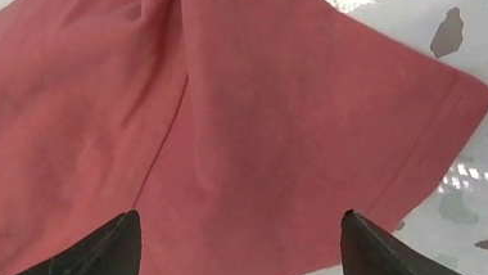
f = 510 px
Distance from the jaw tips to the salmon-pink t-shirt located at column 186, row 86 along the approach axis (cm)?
10.5 centimetres
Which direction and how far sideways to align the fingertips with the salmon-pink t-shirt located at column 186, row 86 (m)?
0.027 metres to the left
